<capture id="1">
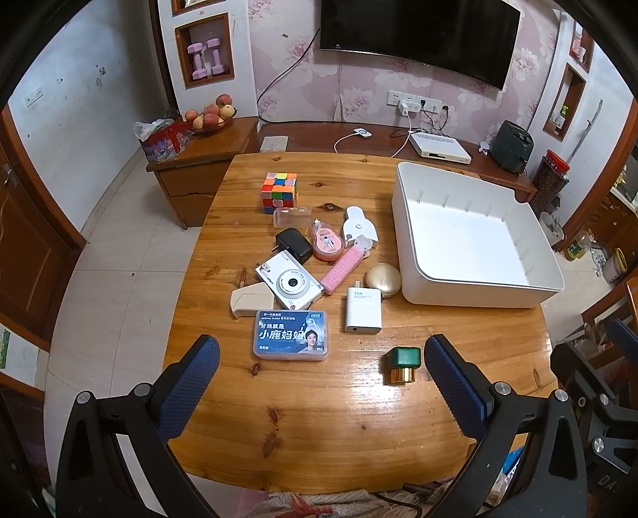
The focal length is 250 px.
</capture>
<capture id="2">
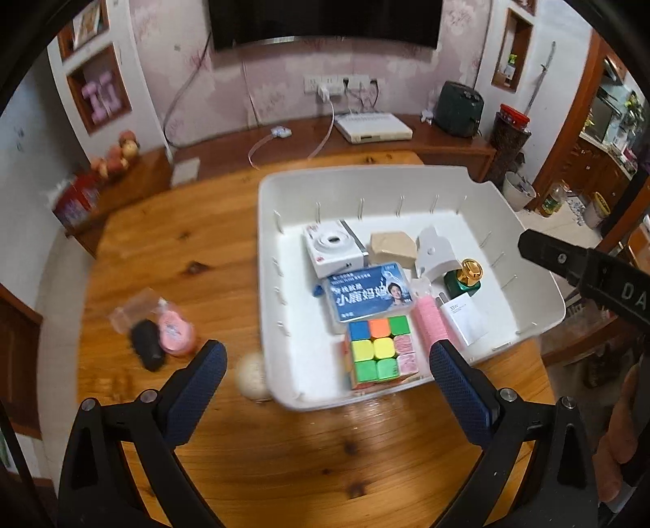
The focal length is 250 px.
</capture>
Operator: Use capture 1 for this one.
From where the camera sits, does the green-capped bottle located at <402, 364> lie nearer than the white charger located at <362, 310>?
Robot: Yes.
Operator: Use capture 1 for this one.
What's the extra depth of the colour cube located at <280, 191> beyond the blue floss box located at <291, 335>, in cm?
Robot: Roughly 10.5cm.
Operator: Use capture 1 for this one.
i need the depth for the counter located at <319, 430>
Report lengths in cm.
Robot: Maybe 24.4cm.
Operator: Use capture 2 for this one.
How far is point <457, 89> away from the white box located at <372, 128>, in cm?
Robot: About 55.6cm.
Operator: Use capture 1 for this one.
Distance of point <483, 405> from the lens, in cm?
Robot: Close to 5.6cm.
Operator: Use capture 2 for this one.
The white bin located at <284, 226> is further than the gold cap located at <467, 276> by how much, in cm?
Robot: The gap is 7.5cm.
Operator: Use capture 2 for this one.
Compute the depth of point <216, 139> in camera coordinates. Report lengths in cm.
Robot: Looks like 104.0cm.
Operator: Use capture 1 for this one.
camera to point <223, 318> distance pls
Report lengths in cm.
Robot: Looks like 31.8cm.
